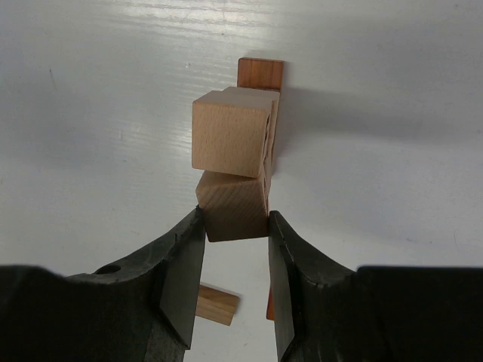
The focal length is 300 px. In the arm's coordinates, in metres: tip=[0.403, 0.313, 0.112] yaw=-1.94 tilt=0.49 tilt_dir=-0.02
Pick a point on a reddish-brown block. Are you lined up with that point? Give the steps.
Reddish-brown block: at (260, 73)
Where the gripper would land: (236, 216)
Gap right in the image ≈ 0.000 m
Gap up in the image ≈ 0.062 m
Image right, in the arm's axes = (cos(yaw), sin(yaw)) = (cos(-1.94), sin(-1.94)) = (-0.361, -0.933)
Image up, in the arm's axes = (-sin(yaw), cos(yaw)) = (0.933, -0.361)
Move = gap right × image right + gap up × image up = 0.000 × (-0.361, -0.933) + 0.062 × (0.933, -0.361) = (0.058, -0.022) m
New position = tip + move = (0.403, 0.313) + (0.058, -0.022) = (0.461, 0.291) m
Length of the move = √(0.058² + (-0.022)²) = 0.062 m
Lined up (within 0.02 m)? 0.062 ≥ 0.02, so no
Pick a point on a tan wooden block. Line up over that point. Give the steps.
Tan wooden block: at (235, 207)
Where the gripper would land: (236, 216)
Gap right in the image ≈ 0.002 m
Gap up in the image ≈ 0.011 m
Image right, in the arm's axes = (cos(yaw), sin(yaw)) = (cos(-1.94), sin(-1.94)) = (-0.361, -0.933)
Image up, in the arm's axes = (-sin(yaw), cos(yaw)) = (0.933, -0.361)
Move = gap right × image right + gap up × image up = 0.002 × (-0.361, -0.933) + 0.011 × (0.933, -0.361) = (0.010, -0.006) m
New position = tip + move = (0.403, 0.313) + (0.010, -0.006) = (0.413, 0.307) m
Length of the move = √(0.010² + (-0.006)²) = 0.012 m
Lined up already (within 0.02 m)? 0.012 < 0.02, so yes
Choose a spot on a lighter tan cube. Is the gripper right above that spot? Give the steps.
Lighter tan cube: at (230, 139)
Where the gripper would land: (236, 216)
Gap right in the image ≈ 0.001 m
Gap up in the image ≈ 0.042 m
Image right, in the arm's axes = (cos(yaw), sin(yaw)) = (cos(-1.94), sin(-1.94)) = (-0.361, -0.933)
Image up, in the arm's axes = (-sin(yaw), cos(yaw)) = (0.933, -0.361)
Move = gap right × image right + gap up × image up = 0.001 × (-0.361, -0.933) + 0.042 × (0.933, -0.361) = (0.039, -0.016) m
New position = tip + move = (0.403, 0.313) + (0.039, -0.016) = (0.442, 0.297) m
Length of the move = √(0.039² + (-0.016)²) = 0.042 m
Lined up (within 0.02 m)? 0.042 ≥ 0.02, so no
